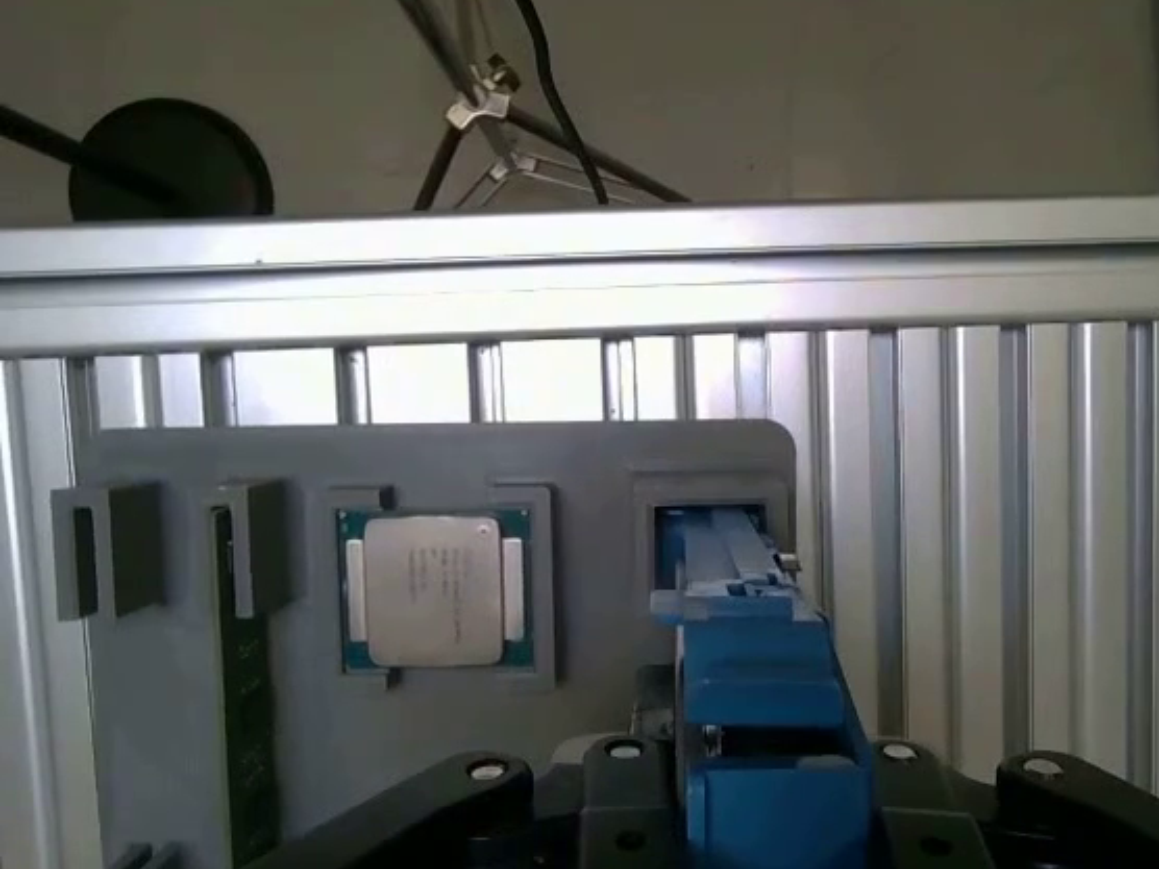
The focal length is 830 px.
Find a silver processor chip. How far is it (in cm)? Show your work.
Position in the image: (432, 565)
Edge pixels: (433, 517), (433, 665)
Apparent size = 665 - 517 = 148 px
Actual size ~ 4.2 cm
Depth = focal length * actual size / apparent size = 830 * 4.2 / 148 = 23.6 cm
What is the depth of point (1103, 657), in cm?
25.5
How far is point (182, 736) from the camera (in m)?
0.239
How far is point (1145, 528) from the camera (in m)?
0.255
